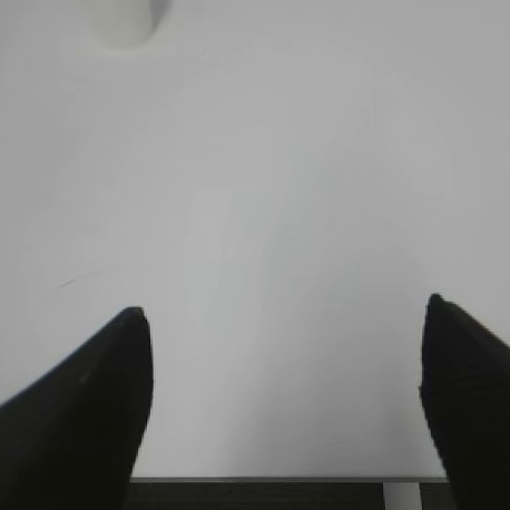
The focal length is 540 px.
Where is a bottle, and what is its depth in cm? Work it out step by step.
Pixel: (115, 0)
Opposite edges: (85, 12), (149, 7)
Span in the image = sqrt((149 - 85)^2 + (12 - 7)^2) = 64 px
Physical span: about 5.8 cm
Depth = focal length * physical span / span in the image = 540 * 5.8 / 64 = 48.9 cm
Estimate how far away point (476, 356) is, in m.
0.097
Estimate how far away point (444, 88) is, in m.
0.476
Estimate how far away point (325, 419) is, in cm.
32.0
